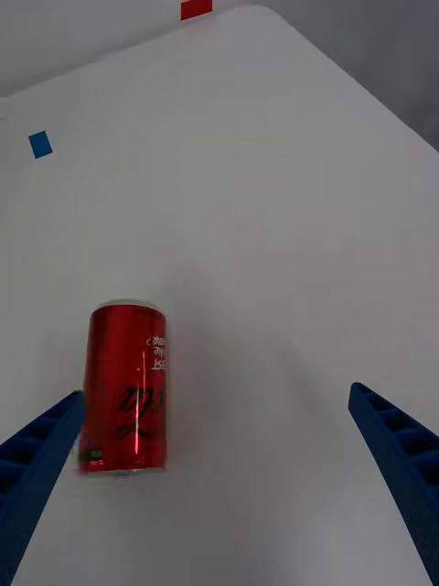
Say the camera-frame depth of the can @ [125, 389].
21.1 centimetres
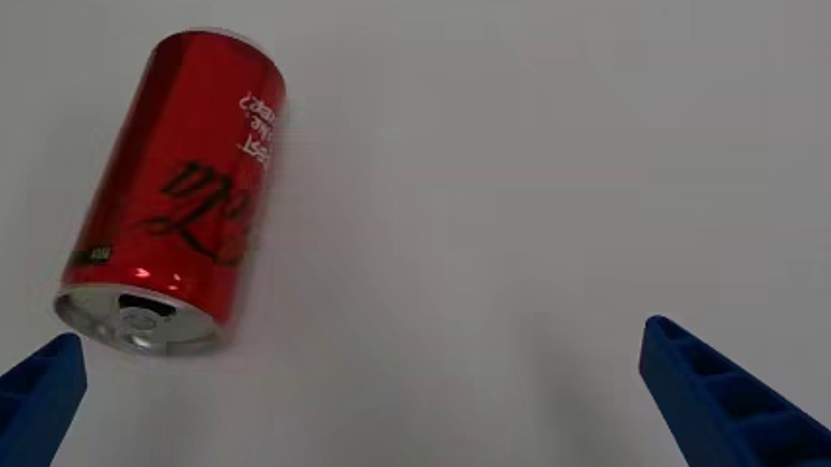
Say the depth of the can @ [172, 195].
23.0 centimetres
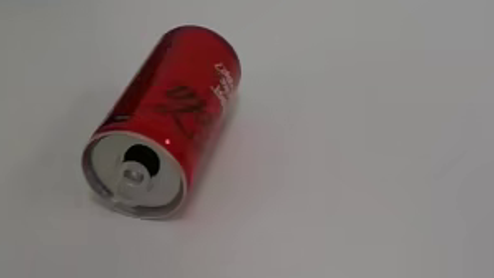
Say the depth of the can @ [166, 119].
29.9 centimetres
